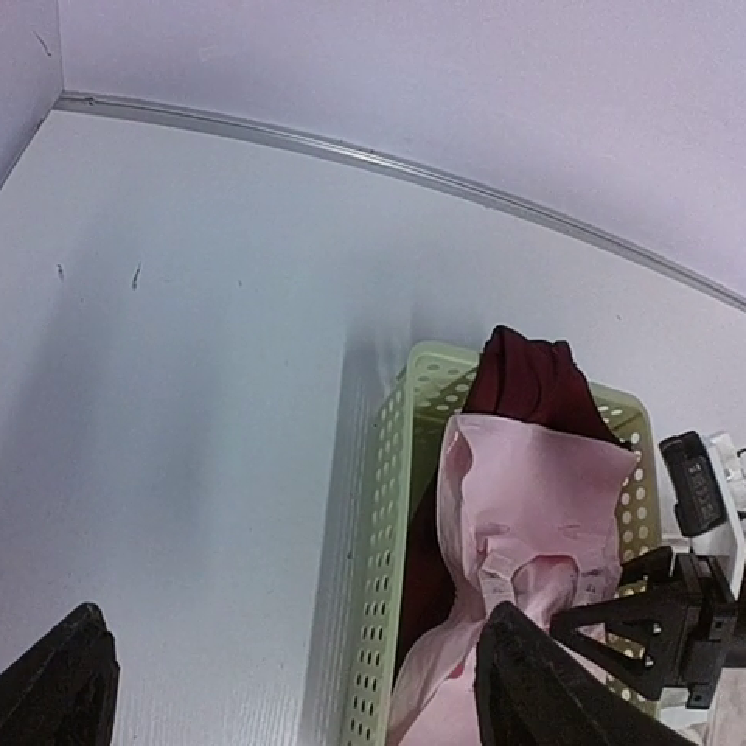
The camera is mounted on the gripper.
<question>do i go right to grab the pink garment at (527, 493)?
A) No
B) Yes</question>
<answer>B) Yes</answer>
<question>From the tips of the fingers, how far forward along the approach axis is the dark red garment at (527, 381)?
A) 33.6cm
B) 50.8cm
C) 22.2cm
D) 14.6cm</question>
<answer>C) 22.2cm</answer>
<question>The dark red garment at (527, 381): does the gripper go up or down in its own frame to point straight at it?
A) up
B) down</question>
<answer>B) down</answer>
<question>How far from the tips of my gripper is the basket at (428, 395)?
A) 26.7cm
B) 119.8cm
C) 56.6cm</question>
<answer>A) 26.7cm</answer>
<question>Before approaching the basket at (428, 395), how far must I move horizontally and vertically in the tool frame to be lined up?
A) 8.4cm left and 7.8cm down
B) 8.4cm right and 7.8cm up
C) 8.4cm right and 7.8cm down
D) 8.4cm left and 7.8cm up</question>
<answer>C) 8.4cm right and 7.8cm down</answer>
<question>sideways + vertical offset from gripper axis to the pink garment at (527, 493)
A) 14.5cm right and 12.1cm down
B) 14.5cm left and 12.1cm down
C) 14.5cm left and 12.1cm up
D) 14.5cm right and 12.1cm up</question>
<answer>A) 14.5cm right and 12.1cm down</answer>
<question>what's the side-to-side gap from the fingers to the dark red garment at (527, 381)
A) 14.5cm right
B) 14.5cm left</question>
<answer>A) 14.5cm right</answer>
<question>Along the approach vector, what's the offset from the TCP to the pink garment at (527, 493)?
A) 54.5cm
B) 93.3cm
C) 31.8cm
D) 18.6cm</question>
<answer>D) 18.6cm</answer>
